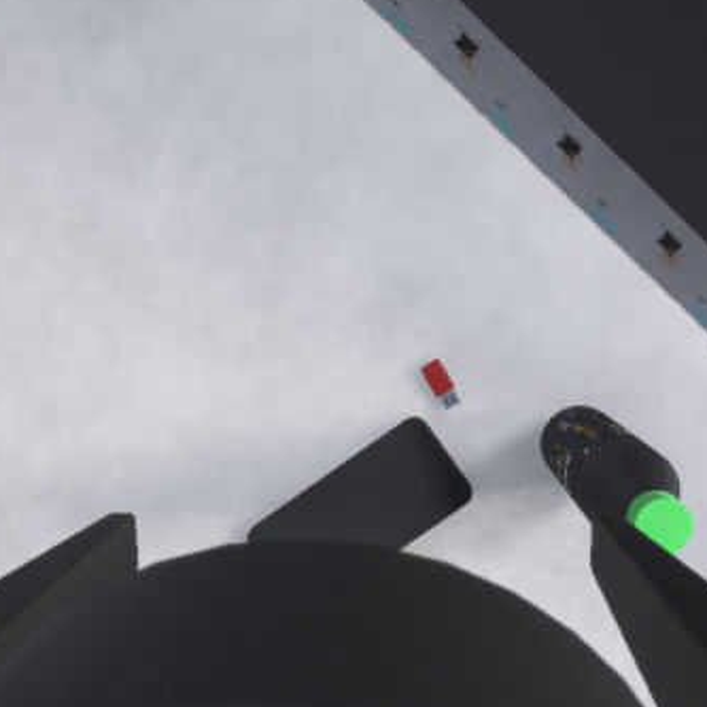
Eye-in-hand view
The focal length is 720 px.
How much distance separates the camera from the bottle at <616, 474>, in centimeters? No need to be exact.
Somewhere near 40 cm.
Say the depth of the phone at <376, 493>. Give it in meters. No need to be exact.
It's roughly 0.53 m from the lens.
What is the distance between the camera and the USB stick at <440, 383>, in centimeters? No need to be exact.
Somewhere near 52 cm.
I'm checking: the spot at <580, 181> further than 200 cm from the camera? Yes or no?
No
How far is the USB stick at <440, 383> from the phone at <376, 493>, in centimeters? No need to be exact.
Around 9 cm, point to point.
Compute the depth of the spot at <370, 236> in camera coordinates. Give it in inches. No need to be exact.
About 20 in from the camera.
